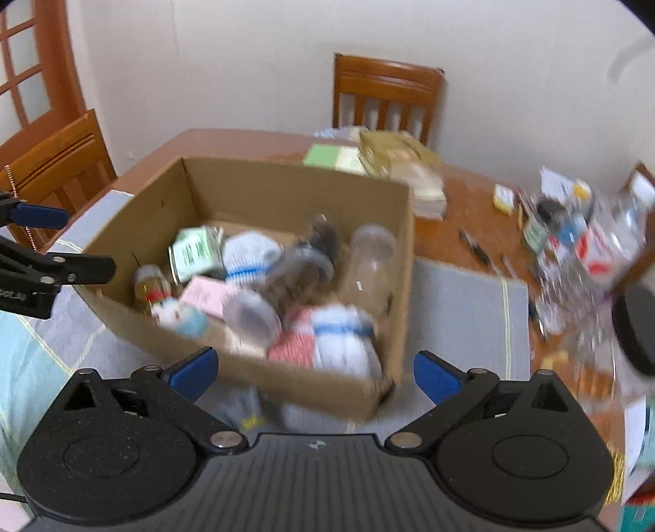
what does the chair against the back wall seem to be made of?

it looks like it's made of wood.

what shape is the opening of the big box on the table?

it's roughly rectangular.

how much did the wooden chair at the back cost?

can't tell from the photo

The open cardboard box located at [254, 184] is how far from the camera?

approx. 0.348 metres

Depth reading at the grey-blue mat located at [458, 310]?

approx. 0.320 metres

Report the depth value at pixel [333, 393].

approx. 0.186 metres

